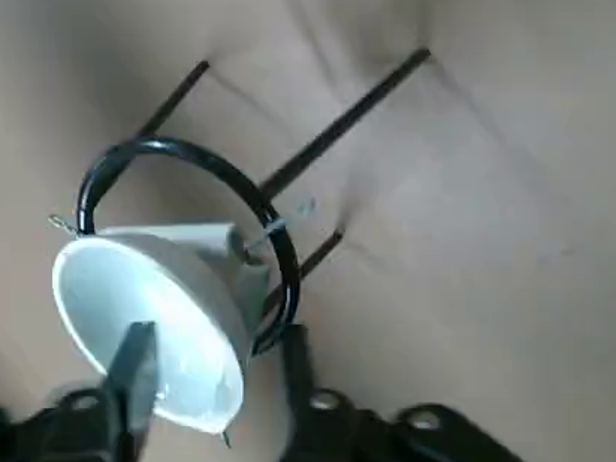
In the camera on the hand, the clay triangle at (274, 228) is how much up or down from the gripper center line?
Just 30mm up.
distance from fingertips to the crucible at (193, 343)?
Estimated at 13mm.
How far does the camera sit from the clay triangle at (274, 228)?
166mm or so.
